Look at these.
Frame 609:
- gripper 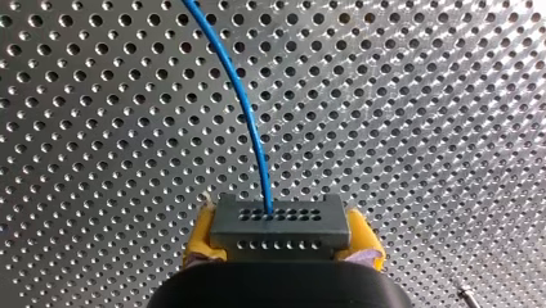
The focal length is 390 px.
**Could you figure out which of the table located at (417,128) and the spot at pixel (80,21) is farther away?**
the table located at (417,128)

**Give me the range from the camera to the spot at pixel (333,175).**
0.373 m

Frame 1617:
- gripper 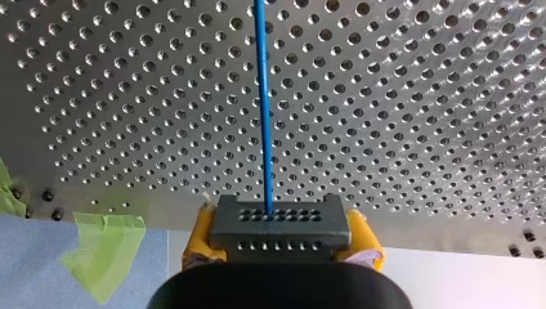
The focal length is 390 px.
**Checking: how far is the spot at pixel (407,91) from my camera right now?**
0.295 m

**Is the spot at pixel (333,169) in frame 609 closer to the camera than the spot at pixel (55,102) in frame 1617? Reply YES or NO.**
NO

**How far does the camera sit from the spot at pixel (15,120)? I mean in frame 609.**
0.306 m

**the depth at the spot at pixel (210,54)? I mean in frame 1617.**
0.275 m

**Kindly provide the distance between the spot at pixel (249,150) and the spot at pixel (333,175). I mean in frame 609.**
0.087 m

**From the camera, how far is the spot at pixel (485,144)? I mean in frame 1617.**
0.337 m

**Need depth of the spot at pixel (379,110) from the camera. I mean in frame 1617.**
0.308 m

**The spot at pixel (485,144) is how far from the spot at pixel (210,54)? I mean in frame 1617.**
0.244 m

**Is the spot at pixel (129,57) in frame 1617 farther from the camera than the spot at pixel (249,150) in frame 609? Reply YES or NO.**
NO

